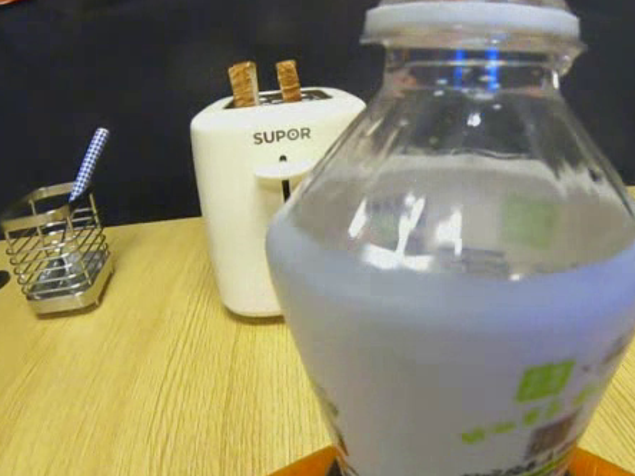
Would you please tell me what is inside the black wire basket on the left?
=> The wire basket on the left is actually silver metal rather than black, and it holds an item with a blue and white patterned handle.
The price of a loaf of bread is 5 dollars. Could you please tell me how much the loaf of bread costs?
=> 5 dollars
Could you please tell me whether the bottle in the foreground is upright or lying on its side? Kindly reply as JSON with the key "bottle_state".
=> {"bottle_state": "upright"}
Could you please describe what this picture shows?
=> A bottle with pale contents stands close to the camera, with a toaster holding two slices of bread and a metal wire basket behind it on a wooden table against a dark background.
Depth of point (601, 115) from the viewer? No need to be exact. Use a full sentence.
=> The distance between the lens and point (601, 115) is 58 centimetres.
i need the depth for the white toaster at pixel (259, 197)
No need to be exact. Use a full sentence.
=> From where the picture was taken, the white toaster at pixel (259, 197) is about 29 centimetres away.
